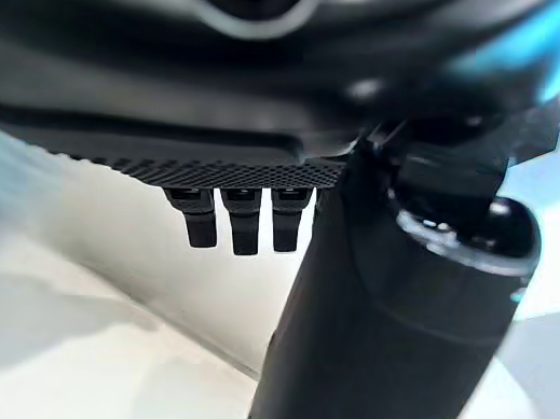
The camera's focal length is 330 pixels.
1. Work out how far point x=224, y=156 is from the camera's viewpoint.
Around 66 mm
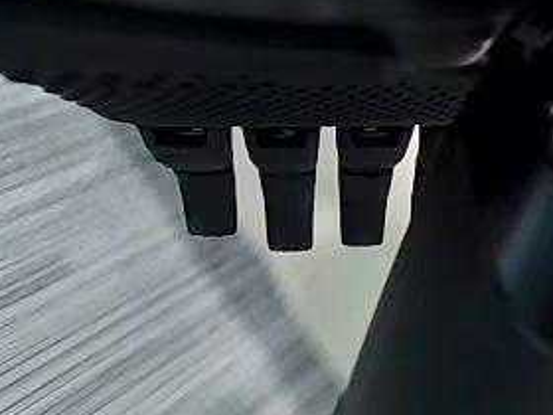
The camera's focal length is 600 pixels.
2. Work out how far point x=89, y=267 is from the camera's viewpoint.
Around 615 mm
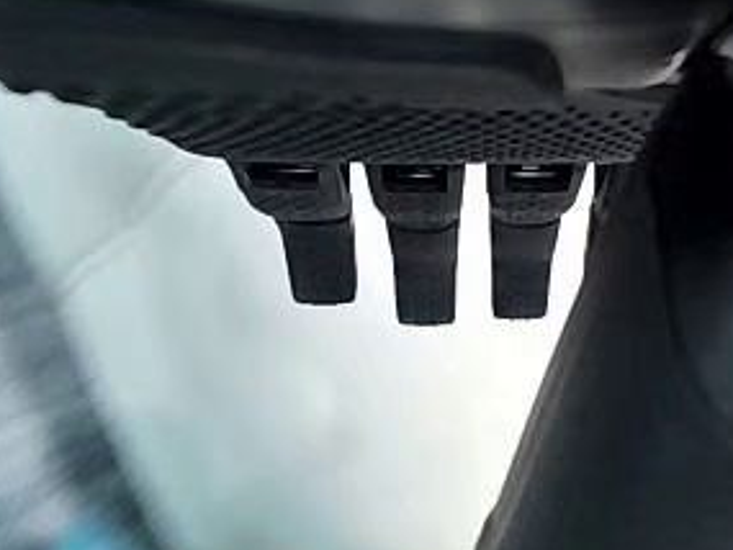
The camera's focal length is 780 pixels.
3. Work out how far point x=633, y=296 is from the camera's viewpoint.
Around 58 mm
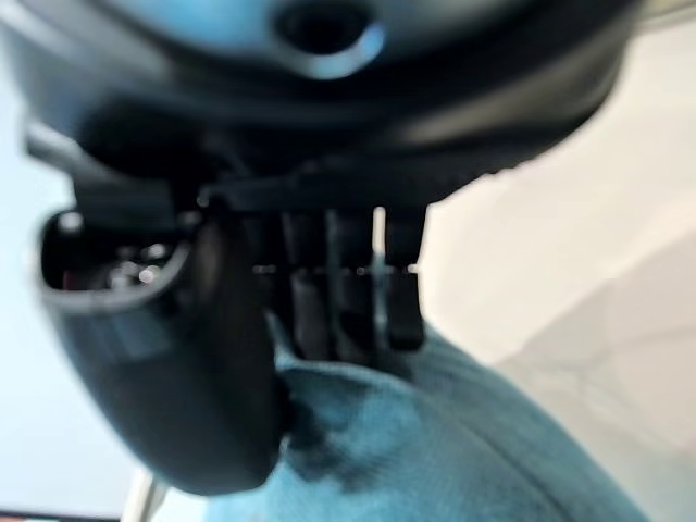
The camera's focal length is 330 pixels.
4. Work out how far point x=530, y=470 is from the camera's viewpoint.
Around 78 mm
